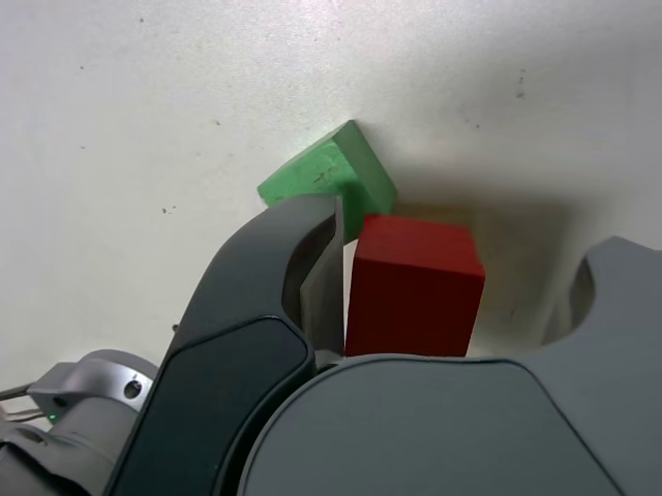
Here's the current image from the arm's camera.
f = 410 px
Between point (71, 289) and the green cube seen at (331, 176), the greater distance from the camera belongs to point (71, 289).
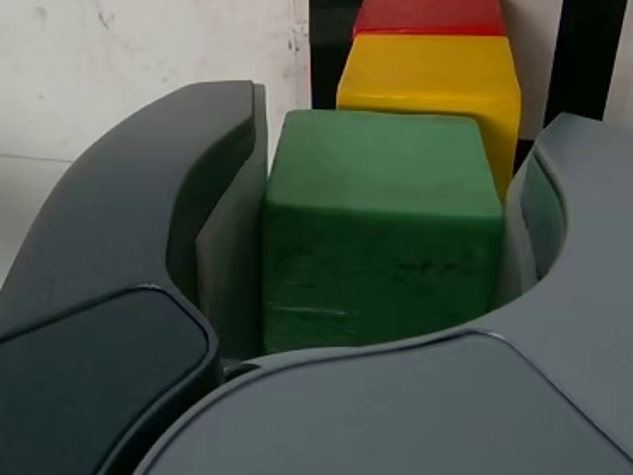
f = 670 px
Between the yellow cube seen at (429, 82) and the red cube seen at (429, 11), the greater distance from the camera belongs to the red cube.
